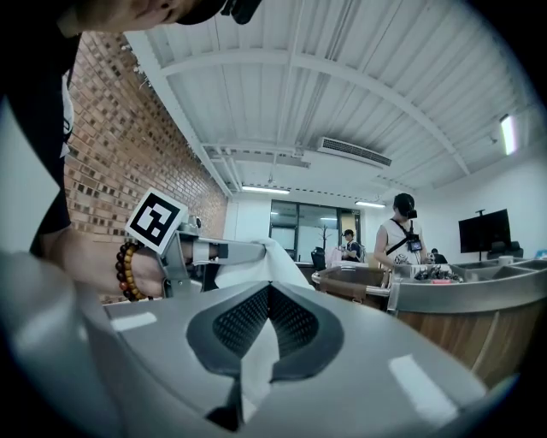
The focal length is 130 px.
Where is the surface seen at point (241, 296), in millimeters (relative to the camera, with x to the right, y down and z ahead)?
(-24, 62, 83)

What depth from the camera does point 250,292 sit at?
9.0 centimetres

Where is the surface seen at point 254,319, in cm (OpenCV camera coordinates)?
(-1.6, 8.7, 8.6)

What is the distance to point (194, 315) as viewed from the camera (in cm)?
5.6

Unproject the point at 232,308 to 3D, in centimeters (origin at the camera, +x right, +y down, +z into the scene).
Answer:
(-2.6, 6.1, 6.9)

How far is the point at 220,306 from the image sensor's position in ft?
0.22

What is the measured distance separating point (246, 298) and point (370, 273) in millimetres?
902

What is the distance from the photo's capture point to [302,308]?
72mm

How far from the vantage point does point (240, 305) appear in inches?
2.94

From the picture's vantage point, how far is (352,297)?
15.47 inches

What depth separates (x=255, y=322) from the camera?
3.41 inches

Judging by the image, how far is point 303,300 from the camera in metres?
0.08

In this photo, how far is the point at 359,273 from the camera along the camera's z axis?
0.69 meters

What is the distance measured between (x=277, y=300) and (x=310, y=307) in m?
0.04
